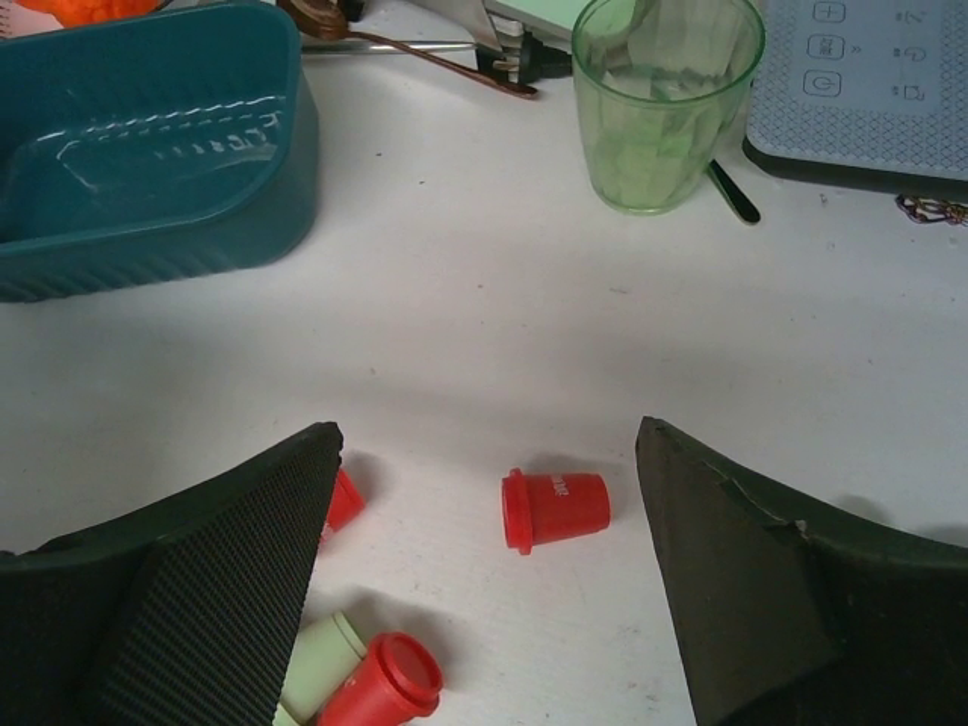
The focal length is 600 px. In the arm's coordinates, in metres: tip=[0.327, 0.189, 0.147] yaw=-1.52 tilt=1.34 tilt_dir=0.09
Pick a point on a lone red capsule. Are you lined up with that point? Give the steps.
Lone red capsule: at (555, 510)
Spot straight below the gripper: (511, 524)
Gap right in the picture: about 0.018 m
Gap up in the picture: about 0.005 m
Picture right, in the arm's axes = (cos(yaw), sin(yaw)) = (cos(-1.52), sin(-1.52)) = (0.051, -0.999)
Picture up, in the arm's axes = (-sin(yaw), cos(yaw)) = (0.999, 0.051)
Move = gap right * picture right + gap up * picture up = 0.018 * (0.051, -0.999) + 0.005 * (0.999, 0.051) = (0.006, -0.018) m
New position = tip + move = (0.327, 0.189) + (0.006, -0.018) = (0.333, 0.171) m
Length of the move = sqrt(0.006^2 + (-0.018)^2) = 0.019 m
Lined up (within 0.02 m)? 0.019 < 0.02, so yes
